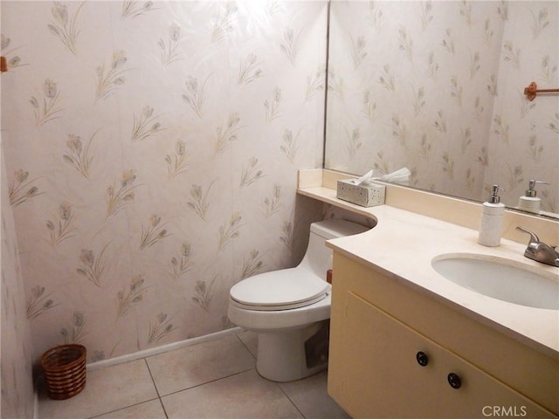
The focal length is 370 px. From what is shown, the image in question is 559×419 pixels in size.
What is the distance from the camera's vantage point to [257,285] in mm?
1692

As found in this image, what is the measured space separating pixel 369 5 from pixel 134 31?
108 cm

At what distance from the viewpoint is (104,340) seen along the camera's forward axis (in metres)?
1.73

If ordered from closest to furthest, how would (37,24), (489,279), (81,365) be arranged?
(489,279) → (37,24) → (81,365)

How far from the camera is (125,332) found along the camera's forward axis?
5.80ft

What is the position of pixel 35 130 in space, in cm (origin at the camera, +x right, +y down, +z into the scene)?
(-94, -30, 142)

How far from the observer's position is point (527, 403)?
2.39 ft

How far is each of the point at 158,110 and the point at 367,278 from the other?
3.73 feet

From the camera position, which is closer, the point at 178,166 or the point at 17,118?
the point at 17,118

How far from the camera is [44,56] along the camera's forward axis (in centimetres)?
138

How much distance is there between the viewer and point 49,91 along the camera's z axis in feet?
4.63

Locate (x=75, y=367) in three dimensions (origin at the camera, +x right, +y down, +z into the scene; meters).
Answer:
(-0.86, 0.66, 1.55)

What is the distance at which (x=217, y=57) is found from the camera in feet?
5.49

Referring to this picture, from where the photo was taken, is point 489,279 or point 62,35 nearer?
point 489,279

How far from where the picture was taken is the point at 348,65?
189 centimetres

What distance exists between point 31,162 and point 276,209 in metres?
1.13

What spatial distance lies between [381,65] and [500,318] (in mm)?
1334

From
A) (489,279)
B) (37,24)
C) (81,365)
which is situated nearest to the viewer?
(489,279)

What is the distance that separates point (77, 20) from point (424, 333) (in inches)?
63.1

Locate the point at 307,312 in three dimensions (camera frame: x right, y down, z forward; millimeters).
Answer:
(119, 433, 1548)

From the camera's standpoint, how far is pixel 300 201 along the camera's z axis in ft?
6.84

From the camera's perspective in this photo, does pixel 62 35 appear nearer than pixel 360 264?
No

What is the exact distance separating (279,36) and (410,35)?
608 millimetres
